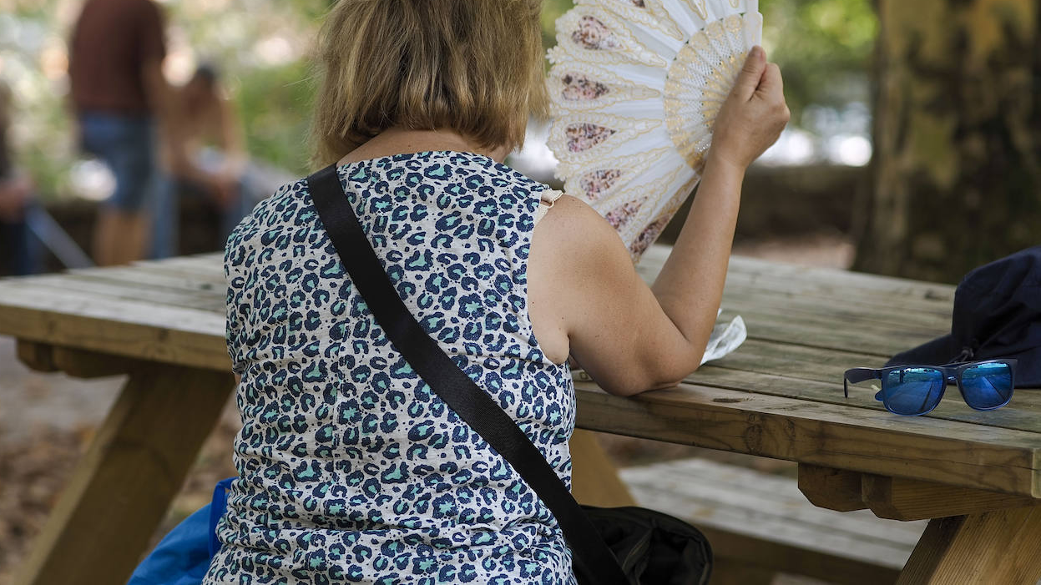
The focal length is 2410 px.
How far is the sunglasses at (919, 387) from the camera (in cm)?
280.9
